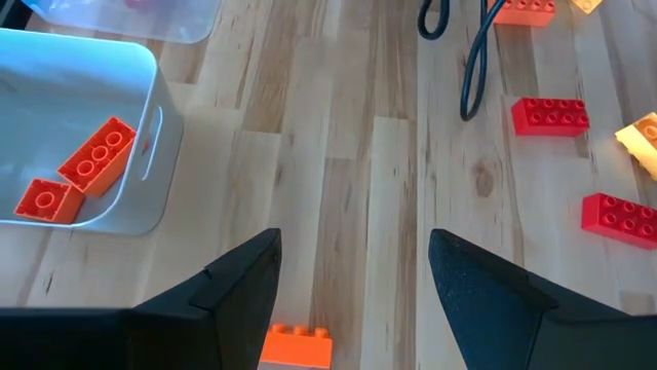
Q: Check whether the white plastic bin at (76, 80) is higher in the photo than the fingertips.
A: Yes.
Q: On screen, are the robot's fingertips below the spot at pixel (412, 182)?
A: Yes.
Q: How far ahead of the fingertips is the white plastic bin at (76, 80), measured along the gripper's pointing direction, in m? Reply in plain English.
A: The gripper's remaining advance to be level with the white plastic bin at (76, 80) is 0.207 meters.
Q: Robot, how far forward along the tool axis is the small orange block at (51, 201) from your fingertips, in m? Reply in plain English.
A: The approach-axis offset between the TCP and the small orange block at (51, 201) is 0.143 meters.
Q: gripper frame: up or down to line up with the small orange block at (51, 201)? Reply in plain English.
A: To aim directly at the small orange block at (51, 201), the end effector must shift, in its own frame, down.
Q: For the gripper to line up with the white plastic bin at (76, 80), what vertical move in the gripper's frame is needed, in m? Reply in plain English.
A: To line the gripper up with the white plastic bin at (76, 80) in its own frame, it must move 0.046 meters up.
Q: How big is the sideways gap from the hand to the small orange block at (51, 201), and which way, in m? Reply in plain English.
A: The TCP must translate sideways to align with the small orange block at (51, 201), by 0.231 meters to the left.
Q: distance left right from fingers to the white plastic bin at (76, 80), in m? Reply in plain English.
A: Taken left-right from the claw, the white plastic bin at (76, 80) is located 0.235 meters to the left.
